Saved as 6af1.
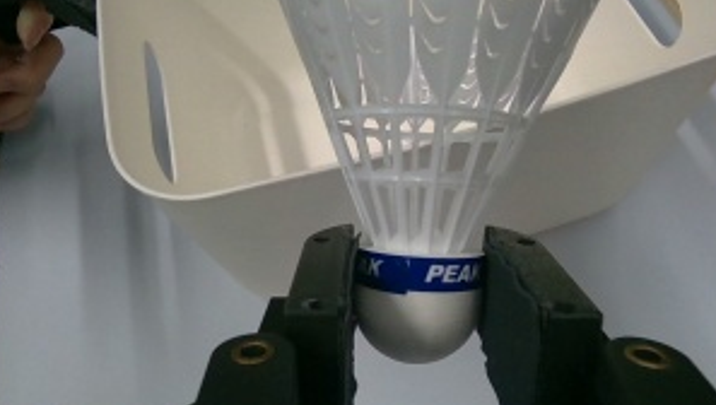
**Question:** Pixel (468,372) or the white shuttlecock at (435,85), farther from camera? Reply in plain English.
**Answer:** Pixel (468,372) is deeper.

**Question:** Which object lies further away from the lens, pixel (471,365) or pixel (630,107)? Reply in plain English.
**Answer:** That would be pixel (471,365).

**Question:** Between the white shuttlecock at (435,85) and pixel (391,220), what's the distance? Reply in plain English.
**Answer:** Roughly 0.9in in a straight line.

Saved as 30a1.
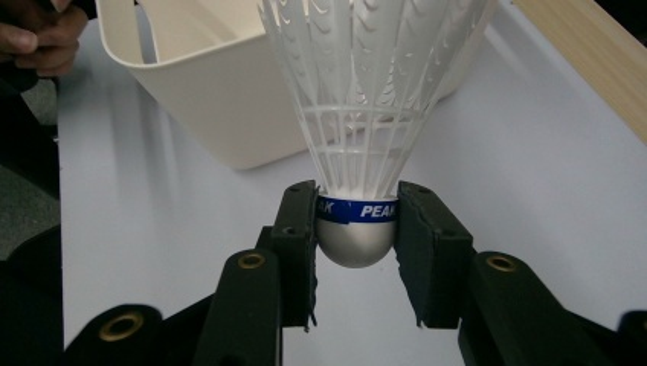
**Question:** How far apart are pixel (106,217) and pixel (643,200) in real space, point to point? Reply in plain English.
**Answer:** That's roughly 17.9in.

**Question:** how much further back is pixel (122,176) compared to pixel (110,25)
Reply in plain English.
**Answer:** Around 4.9in, I think.

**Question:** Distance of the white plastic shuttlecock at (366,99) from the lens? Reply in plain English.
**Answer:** I'd say 3.1in.

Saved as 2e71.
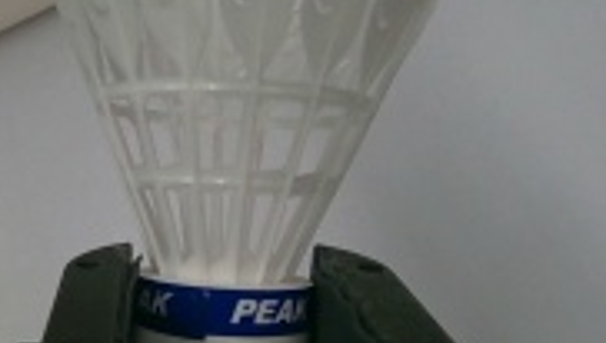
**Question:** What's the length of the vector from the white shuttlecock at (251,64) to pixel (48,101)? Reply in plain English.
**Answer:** Best guess: 8.2in.

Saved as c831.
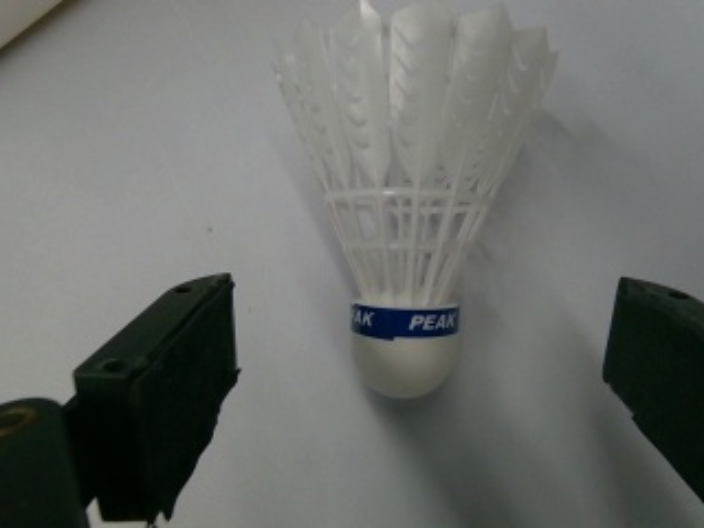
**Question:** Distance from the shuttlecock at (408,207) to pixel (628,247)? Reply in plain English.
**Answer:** That's roughly 2.7in.

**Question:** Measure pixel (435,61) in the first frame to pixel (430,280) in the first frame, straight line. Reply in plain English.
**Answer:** That's roughly 1.4in.

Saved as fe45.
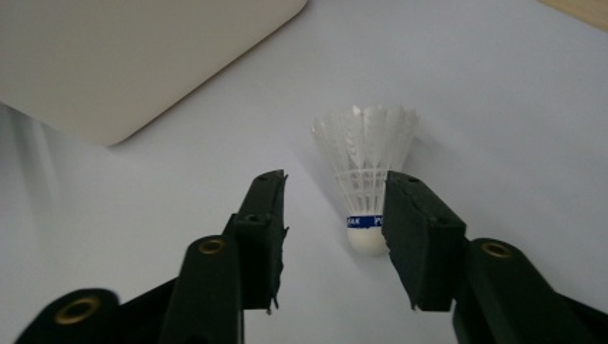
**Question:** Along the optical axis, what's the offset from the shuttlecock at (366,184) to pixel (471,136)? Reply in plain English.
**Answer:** About 1.2in.

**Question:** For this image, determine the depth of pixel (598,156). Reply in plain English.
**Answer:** About 7.1in.

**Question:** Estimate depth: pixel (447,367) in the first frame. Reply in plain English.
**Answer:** It's 11.2in away.

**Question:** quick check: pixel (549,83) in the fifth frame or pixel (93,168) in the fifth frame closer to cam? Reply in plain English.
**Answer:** That's pixel (549,83) in the fifth frame.

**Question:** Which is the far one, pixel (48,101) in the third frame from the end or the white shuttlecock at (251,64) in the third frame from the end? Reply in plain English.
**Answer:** I think pixel (48,101) in the third frame from the end.

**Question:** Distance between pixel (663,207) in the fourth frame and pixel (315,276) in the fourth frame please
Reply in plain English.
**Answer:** Around 3.7in, point to point.

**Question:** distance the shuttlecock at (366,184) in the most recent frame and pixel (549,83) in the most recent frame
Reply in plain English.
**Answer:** Roughly 5.8in in a straight line.

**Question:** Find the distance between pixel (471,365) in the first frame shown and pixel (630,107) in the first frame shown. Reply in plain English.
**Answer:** Around 6.2in.

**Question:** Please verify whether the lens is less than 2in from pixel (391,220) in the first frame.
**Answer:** No.

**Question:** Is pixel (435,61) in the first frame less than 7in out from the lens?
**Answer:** Yes.

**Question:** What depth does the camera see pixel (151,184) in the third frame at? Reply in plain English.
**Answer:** I'd estimate 3.3in.

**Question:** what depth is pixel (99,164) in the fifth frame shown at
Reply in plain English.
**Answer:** About 10.5in.

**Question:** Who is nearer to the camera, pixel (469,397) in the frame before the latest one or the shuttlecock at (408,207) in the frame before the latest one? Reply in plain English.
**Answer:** The shuttlecock at (408,207) in the frame before the latest one, by the look of it.

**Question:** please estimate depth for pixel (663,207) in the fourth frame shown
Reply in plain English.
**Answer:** Looks like 4.6in.

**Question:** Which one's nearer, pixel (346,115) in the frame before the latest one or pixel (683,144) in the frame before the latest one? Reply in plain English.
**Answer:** It looks like pixel (346,115) in the frame before the latest one is nearer.

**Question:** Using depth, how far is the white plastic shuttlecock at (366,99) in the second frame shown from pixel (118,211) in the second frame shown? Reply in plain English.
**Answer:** Roughly 12.0in in a straight line.

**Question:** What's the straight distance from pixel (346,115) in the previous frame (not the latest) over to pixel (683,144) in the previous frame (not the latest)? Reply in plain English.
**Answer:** Approximately 3.7in.

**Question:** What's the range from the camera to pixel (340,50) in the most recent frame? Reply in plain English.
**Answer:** Its depth is about 10.0in.

